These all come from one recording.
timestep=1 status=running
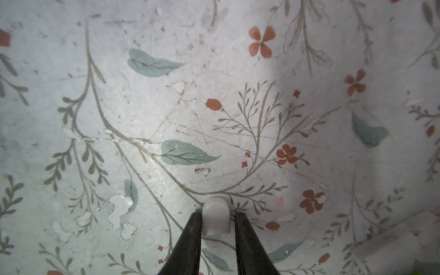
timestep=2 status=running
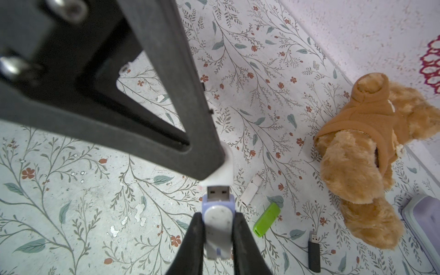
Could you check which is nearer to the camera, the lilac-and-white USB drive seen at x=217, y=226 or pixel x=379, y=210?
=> the lilac-and-white USB drive seen at x=217, y=226
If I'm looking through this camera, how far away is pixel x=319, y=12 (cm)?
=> roughly 40.8 cm
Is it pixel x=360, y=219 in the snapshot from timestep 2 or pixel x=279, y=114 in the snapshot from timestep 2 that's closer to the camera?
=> pixel x=360, y=219 in the snapshot from timestep 2
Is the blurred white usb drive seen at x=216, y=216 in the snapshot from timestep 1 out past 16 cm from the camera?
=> nope
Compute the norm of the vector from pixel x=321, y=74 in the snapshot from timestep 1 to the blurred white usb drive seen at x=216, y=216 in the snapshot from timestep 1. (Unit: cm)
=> roughly 9.3 cm
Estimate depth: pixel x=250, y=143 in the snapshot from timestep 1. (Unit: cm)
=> roughly 8.6 cm
